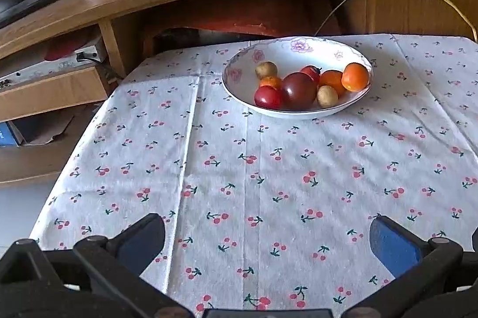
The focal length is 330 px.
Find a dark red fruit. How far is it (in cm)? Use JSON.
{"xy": [298, 86], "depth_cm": 34.9}
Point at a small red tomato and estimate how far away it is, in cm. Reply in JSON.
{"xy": [268, 98], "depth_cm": 35.0}
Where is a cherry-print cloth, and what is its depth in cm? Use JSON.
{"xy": [268, 206], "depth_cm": 28.2}
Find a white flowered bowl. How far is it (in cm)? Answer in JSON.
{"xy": [290, 54], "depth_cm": 45.3}
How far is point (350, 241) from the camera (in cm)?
24.8
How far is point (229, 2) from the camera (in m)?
0.527
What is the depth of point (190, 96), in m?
0.422
